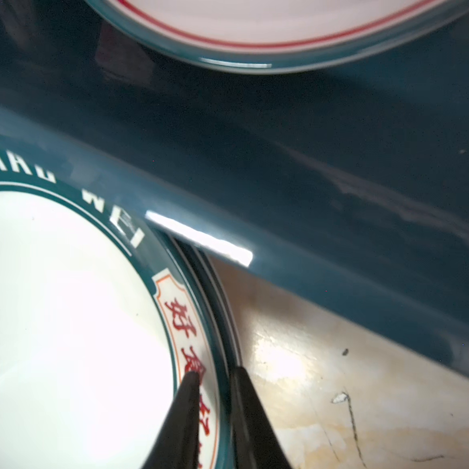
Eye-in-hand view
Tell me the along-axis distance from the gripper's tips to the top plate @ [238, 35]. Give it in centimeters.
Estimated 3.0cm.
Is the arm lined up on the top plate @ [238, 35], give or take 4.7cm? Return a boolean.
False
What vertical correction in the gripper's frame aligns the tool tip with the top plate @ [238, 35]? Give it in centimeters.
The gripper should go 9.9cm up.
